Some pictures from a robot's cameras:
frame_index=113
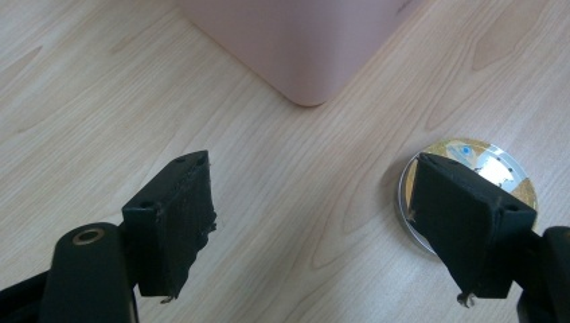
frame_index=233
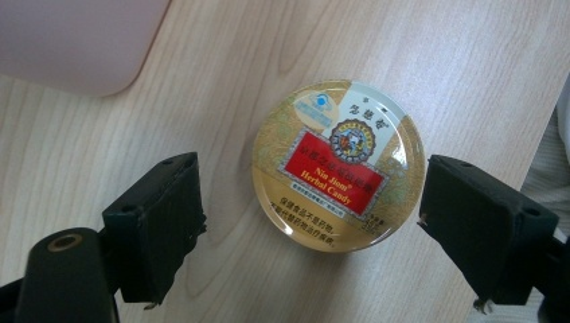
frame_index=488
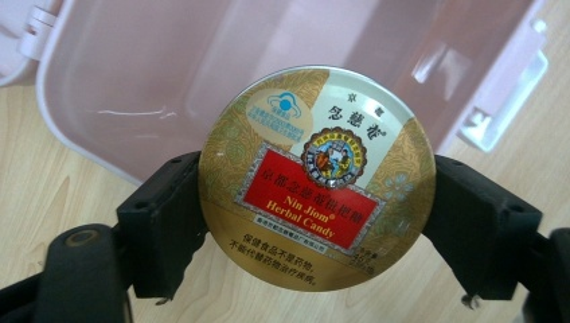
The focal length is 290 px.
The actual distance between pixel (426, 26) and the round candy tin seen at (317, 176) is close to 19.8 centimeters.
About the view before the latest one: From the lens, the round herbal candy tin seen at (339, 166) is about 11.6 centimeters away.
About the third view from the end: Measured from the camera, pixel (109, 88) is 22.4 centimeters away.
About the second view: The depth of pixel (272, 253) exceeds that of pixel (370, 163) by 2.5 centimeters.
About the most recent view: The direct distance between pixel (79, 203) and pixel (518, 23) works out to 32.9 centimeters.
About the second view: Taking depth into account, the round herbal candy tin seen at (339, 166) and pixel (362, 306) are 7.3 centimeters apart.
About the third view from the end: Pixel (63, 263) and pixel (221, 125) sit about 15.7 centimeters from each other.
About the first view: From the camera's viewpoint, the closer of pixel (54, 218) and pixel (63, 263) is pixel (63, 263).
